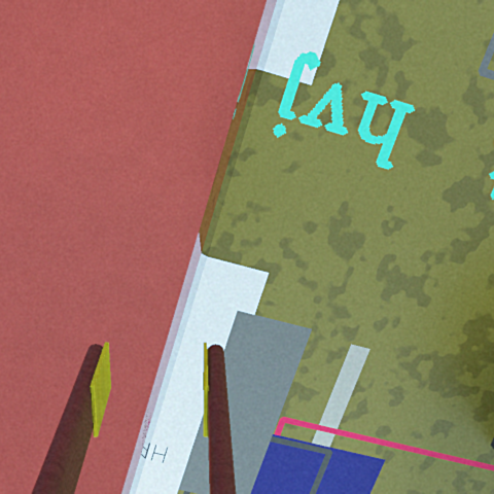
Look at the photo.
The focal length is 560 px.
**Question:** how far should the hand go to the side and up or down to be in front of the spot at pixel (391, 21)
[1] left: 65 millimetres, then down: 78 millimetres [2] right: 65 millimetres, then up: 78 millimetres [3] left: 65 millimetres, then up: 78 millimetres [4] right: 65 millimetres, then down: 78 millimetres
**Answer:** [2]

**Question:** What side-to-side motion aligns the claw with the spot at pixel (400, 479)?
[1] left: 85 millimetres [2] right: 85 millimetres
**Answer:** [2]

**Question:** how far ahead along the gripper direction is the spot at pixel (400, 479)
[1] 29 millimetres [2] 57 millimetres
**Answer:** [2]

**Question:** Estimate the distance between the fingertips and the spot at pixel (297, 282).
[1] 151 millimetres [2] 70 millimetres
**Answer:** [2]

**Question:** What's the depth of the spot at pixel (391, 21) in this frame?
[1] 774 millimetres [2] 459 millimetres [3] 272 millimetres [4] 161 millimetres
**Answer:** [4]

